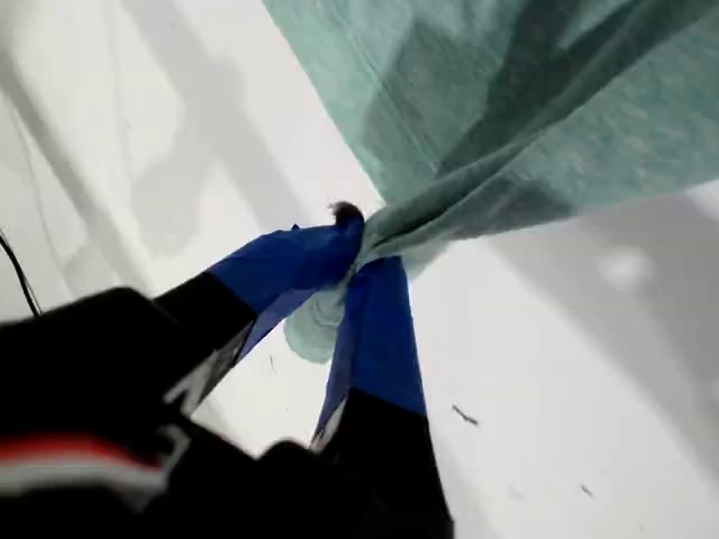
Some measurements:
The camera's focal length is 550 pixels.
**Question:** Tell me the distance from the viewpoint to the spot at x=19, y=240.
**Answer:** 42.5 cm

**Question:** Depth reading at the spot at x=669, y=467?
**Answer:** 16.9 cm

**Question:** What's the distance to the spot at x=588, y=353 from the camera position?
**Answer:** 17.0 cm

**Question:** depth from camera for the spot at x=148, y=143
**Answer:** 26.6 cm

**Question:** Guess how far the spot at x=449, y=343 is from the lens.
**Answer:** 20.3 cm

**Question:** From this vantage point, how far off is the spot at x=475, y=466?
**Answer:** 22.1 cm

